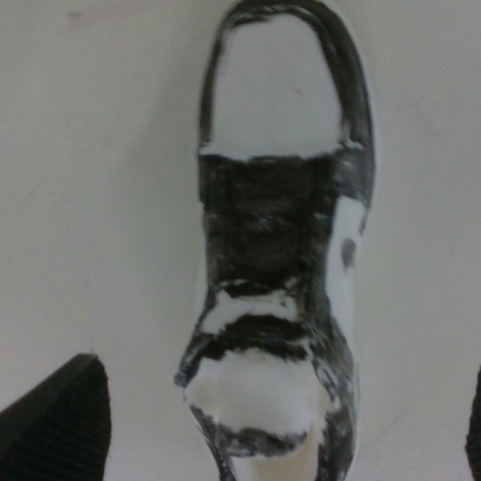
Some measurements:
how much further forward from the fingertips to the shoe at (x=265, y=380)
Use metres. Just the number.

0.044

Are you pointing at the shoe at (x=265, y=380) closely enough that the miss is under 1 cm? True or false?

false

